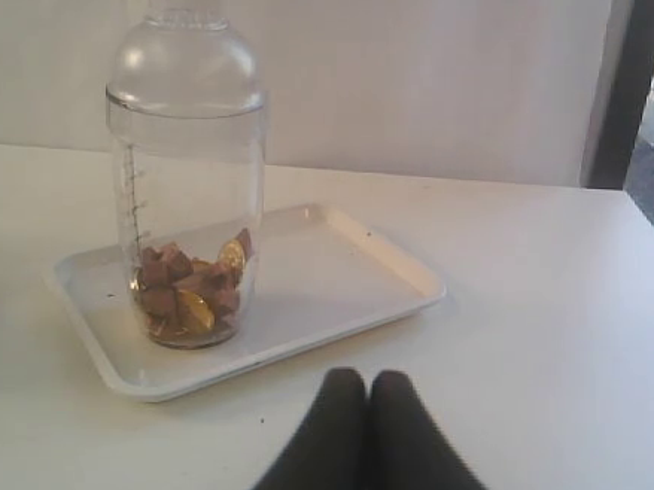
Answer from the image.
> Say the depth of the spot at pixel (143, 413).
The spot at pixel (143, 413) has a depth from the camera of 16.2 in.
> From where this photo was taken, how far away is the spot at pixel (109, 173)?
The spot at pixel (109, 173) is at a depth of 28.2 in.
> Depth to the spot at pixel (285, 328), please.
The spot at pixel (285, 328) lies at roughly 19.2 in from the camera.
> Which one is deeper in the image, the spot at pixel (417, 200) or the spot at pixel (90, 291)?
In this photo, of the spot at pixel (90, 291) and the spot at pixel (417, 200), the more distant one is the spot at pixel (417, 200).
